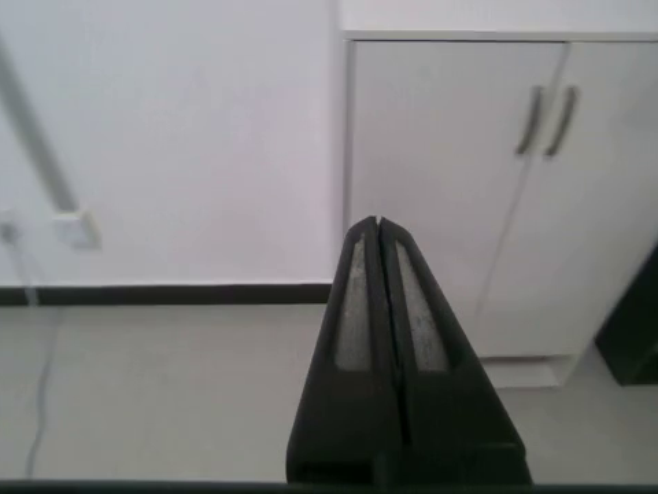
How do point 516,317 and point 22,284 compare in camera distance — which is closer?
point 516,317

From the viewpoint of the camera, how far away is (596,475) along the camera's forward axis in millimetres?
899

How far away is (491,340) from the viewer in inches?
35.86

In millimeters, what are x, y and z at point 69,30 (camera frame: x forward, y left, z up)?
(766, 436, 363)

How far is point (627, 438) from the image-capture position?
0.979 m

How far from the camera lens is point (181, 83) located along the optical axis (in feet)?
2.710

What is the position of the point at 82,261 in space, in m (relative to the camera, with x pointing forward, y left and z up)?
(1.128, 0.611, -0.036)

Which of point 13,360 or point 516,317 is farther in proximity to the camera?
point 13,360

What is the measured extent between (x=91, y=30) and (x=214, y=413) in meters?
0.794

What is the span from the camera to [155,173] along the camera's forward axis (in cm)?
95.6

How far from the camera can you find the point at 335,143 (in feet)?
1.933

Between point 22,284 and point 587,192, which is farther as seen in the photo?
point 22,284

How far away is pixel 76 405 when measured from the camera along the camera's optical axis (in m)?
1.032

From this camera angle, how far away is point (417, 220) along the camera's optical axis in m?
0.671

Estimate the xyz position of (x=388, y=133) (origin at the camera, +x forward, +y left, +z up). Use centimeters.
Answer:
(56.9, -7.6, 14.3)

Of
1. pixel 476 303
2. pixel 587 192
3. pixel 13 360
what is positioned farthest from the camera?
pixel 13 360

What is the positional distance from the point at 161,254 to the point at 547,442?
3.287ft

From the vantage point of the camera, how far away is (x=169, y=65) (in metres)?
0.805

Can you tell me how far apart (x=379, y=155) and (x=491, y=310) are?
42.1 cm

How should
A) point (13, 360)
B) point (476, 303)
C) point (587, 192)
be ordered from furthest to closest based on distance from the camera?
point (13, 360), point (476, 303), point (587, 192)

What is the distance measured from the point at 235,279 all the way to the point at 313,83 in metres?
0.566

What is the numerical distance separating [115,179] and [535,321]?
0.909 meters

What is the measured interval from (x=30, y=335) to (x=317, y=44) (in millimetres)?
1015
